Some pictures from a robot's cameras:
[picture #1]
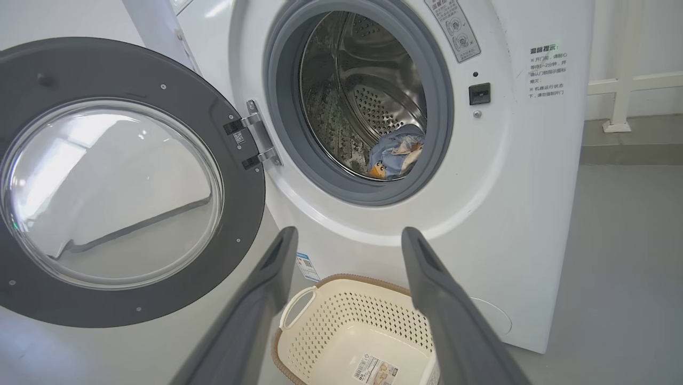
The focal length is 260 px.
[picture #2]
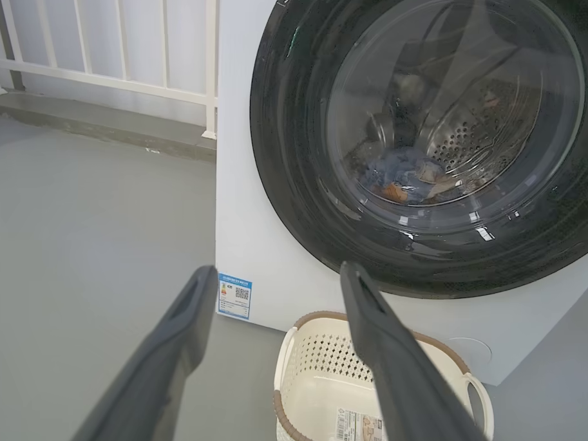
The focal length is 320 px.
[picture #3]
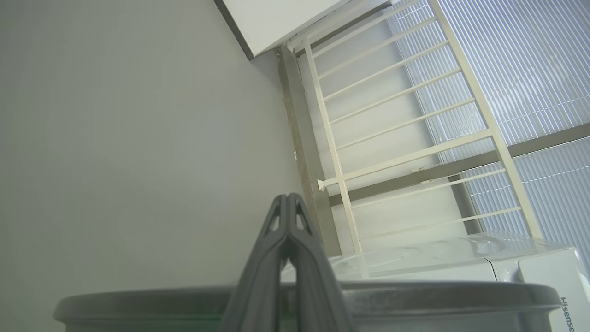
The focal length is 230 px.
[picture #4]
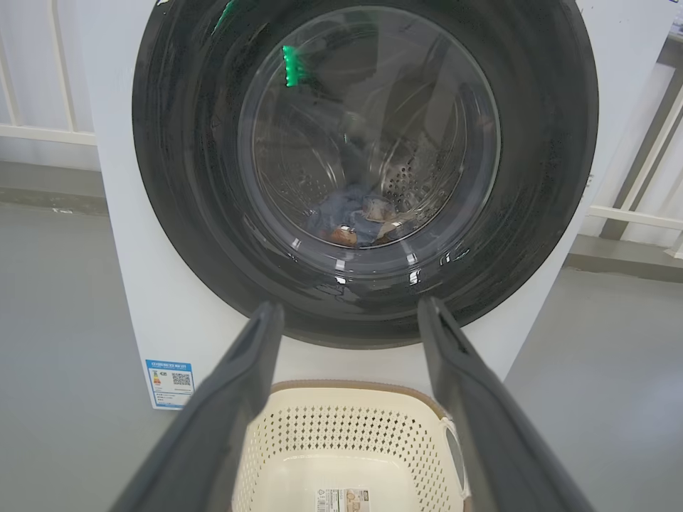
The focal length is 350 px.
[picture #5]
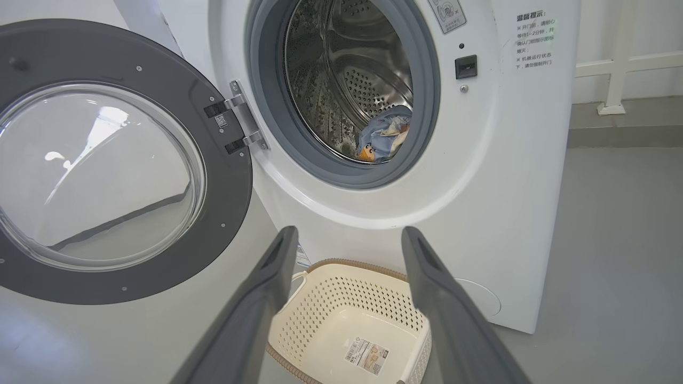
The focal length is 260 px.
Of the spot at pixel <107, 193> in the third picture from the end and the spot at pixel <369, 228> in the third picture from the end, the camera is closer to the spot at pixel <107, 193> in the third picture from the end.
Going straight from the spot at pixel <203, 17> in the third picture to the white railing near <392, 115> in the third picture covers 104 centimetres.
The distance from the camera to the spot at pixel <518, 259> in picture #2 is 40 centimetres.
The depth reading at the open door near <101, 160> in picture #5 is 38 centimetres.
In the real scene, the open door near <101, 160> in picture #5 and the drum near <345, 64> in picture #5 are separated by 54 centimetres, point to point.
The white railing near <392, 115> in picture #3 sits 113 centimetres from the camera.
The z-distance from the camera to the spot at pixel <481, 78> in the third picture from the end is 101 centimetres.
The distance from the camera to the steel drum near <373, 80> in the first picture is 65 centimetres.
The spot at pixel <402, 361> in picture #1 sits 49 centimetres from the camera.
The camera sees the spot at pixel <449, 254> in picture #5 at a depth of 41 centimetres.
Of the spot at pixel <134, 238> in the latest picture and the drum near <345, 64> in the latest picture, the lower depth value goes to the spot at pixel <134, 238> in the latest picture.
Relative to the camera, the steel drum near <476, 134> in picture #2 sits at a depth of 41 centimetres.
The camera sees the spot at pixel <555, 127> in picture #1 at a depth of 25 centimetres.
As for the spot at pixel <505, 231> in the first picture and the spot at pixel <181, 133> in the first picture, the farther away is the spot at pixel <181, 133> in the first picture.
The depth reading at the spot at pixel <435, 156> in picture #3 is 105 centimetres.
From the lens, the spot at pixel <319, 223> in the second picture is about 44 centimetres away.
